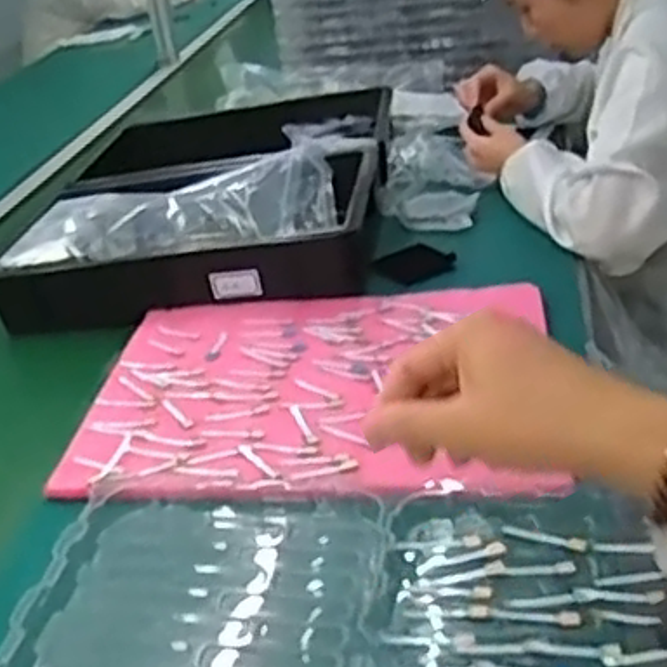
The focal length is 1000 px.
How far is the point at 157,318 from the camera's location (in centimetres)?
107.8

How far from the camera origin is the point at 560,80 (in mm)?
1556

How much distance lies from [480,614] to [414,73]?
1269 mm

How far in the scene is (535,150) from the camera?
1.252m

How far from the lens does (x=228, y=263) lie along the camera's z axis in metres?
1.091

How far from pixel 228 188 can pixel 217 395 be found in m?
0.290

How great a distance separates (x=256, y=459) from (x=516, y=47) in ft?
3.581

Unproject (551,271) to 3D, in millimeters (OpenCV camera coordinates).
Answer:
(231, -65, 1071)

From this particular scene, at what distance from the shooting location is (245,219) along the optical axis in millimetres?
1109

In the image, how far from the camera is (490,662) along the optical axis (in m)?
0.615

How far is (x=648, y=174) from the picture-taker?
3.631 feet

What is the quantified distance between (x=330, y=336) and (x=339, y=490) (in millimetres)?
271

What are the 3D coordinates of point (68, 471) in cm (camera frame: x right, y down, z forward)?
(-22.0, 11.5, 82.8)

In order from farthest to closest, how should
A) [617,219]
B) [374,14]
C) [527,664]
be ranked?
1. [374,14]
2. [617,219]
3. [527,664]

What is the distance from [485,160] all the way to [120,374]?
2.029ft

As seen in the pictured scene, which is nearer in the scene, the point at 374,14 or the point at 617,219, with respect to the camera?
the point at 617,219

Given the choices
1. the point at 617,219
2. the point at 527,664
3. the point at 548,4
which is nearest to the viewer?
the point at 527,664

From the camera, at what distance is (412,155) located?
1.462 meters

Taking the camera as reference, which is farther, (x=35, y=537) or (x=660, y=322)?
(x=660, y=322)

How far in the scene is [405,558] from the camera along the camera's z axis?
2.277 ft

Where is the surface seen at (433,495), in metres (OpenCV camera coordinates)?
(0.073, 0.119, 0.727)

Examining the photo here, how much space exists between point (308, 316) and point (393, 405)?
58.2 cm
